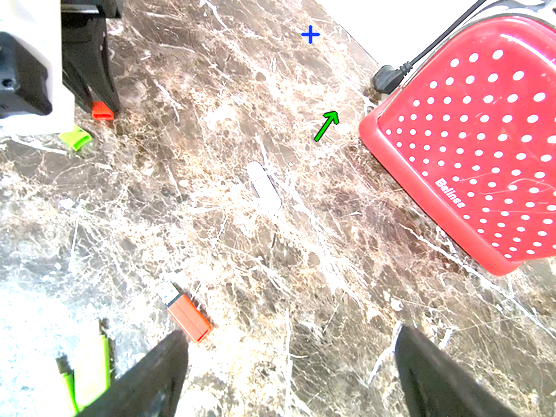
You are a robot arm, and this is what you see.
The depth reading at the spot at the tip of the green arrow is thirty-five centimetres.
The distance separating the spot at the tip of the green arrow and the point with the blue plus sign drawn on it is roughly fifteen centimetres.
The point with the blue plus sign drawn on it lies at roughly forty centimetres from the camera.
